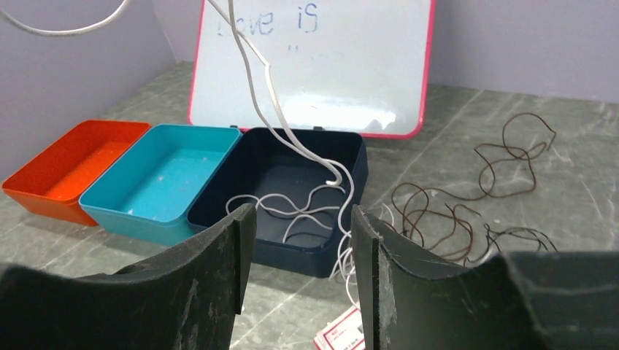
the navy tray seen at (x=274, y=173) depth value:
18.9 in
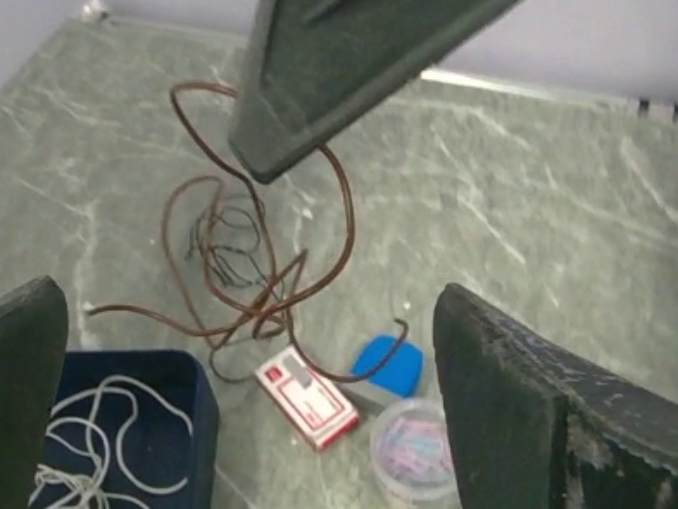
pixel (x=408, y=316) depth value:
22.2 in
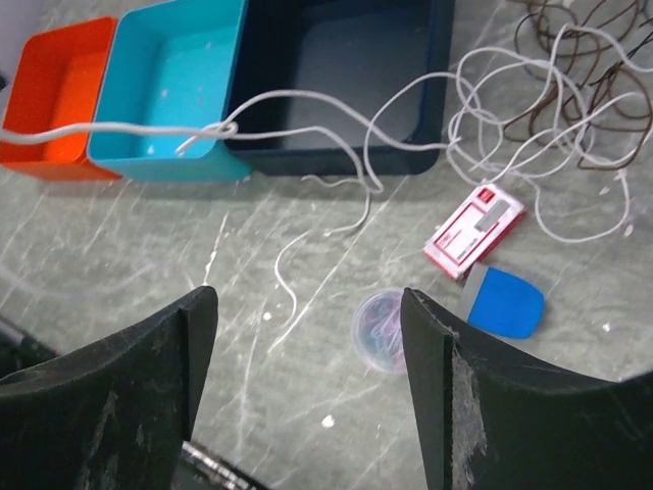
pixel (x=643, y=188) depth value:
11.8 in
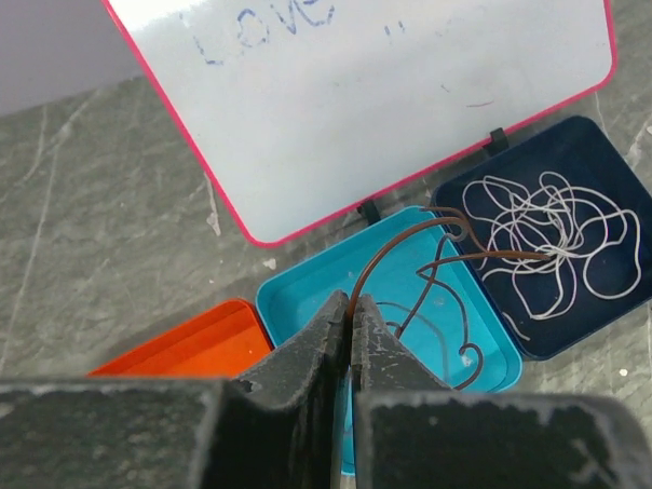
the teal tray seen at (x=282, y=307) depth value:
18.6 in
